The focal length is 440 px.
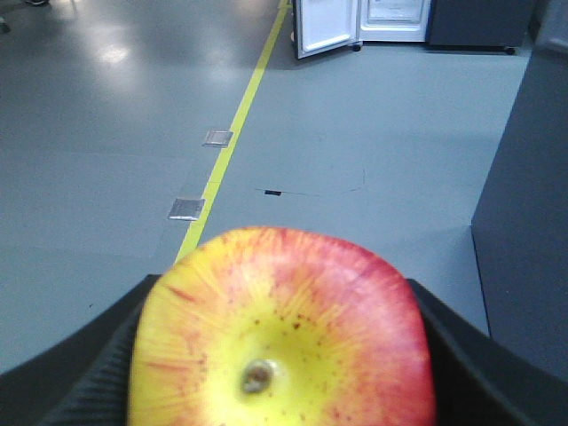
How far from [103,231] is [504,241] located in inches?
53.25

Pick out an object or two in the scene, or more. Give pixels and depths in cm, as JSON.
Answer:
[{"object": "apple", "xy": [293, 294], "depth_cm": 9.3}]

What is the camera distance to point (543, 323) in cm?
93.5

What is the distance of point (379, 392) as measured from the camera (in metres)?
0.086

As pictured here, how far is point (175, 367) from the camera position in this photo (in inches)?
3.39

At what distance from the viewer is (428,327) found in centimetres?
9.5

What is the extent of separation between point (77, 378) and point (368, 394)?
0.053m

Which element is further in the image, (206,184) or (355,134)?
(355,134)

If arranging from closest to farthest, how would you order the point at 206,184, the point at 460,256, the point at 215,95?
the point at 460,256
the point at 206,184
the point at 215,95

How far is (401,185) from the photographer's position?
5.649ft

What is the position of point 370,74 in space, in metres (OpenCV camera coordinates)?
(0.464, -0.659, 2.326)

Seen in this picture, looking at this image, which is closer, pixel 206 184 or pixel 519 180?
pixel 519 180

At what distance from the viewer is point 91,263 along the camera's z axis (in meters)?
1.544

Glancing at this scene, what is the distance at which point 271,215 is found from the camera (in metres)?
1.650

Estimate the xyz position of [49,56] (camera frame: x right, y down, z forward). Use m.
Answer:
(-1.462, -0.897, 2.766)

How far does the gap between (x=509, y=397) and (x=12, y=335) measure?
5.246ft

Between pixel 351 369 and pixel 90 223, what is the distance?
69.55 inches

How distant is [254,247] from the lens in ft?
0.328
